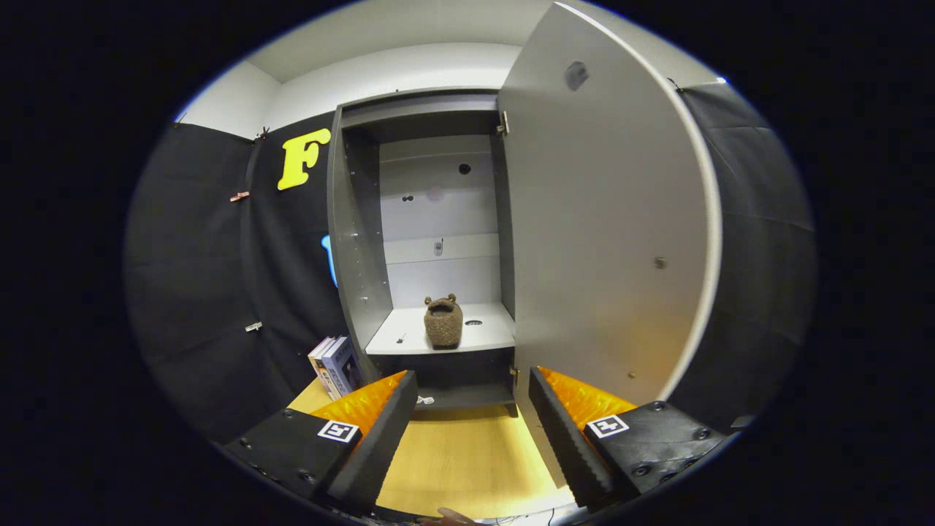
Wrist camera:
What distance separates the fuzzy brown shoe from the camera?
18.4 inches
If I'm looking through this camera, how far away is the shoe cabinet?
27.1 inches
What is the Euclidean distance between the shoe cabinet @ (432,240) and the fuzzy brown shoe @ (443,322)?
12.6 inches
